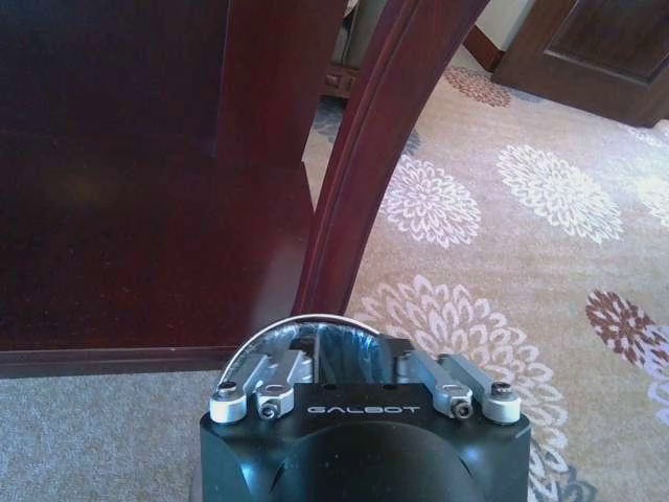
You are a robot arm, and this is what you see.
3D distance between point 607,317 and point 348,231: 801 mm
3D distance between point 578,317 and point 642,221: 635 mm
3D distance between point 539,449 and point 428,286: 345 mm
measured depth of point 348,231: 481 mm
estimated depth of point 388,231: 922 mm
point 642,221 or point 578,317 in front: point 578,317
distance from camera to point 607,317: 948 mm
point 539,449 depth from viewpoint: 681 mm
